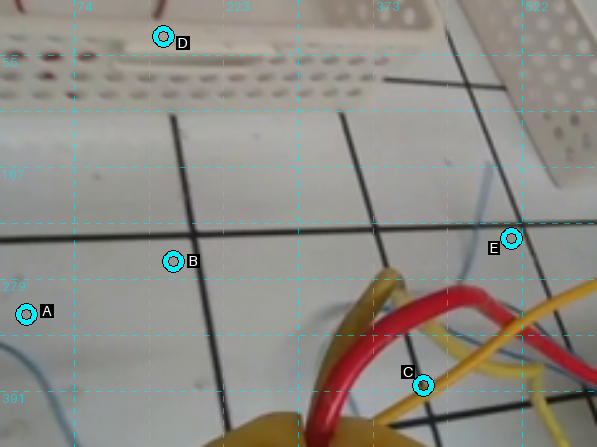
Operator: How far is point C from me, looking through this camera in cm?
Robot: 38
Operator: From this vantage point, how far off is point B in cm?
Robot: 35
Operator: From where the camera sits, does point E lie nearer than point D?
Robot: No.
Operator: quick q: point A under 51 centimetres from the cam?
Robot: Yes.
